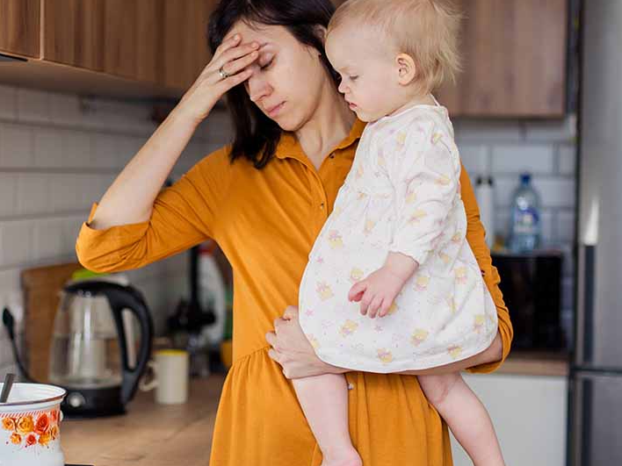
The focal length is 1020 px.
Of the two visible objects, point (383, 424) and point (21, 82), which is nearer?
point (383, 424)

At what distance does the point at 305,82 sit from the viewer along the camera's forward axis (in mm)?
1534

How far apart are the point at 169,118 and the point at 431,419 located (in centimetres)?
59

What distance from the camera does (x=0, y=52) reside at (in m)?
1.47

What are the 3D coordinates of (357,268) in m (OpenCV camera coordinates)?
(0.06, 0.05, 1.36)

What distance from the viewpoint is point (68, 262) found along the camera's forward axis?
8.02 feet

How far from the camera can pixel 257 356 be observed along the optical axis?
151cm

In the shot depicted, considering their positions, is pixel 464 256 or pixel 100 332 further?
pixel 100 332

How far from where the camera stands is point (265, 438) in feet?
4.82

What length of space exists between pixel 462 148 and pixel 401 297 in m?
2.04

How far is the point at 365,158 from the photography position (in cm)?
141

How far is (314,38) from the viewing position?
1547 mm

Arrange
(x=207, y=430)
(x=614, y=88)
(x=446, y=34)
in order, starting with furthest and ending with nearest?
1. (x=614, y=88)
2. (x=207, y=430)
3. (x=446, y=34)

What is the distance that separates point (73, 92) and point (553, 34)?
52.7 inches

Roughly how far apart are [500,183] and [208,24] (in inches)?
73.7

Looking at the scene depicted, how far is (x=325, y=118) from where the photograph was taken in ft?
5.20

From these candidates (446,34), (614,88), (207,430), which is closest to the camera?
(446,34)

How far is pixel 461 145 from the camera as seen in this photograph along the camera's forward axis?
10.9 feet

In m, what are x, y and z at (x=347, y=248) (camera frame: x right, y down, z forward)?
(0.05, 0.02, 1.37)

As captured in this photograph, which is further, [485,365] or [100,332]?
[100,332]

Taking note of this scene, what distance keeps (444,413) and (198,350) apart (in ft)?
4.30

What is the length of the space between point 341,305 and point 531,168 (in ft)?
6.72

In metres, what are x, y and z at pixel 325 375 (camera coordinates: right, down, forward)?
(0.02, 0.20, 1.42)
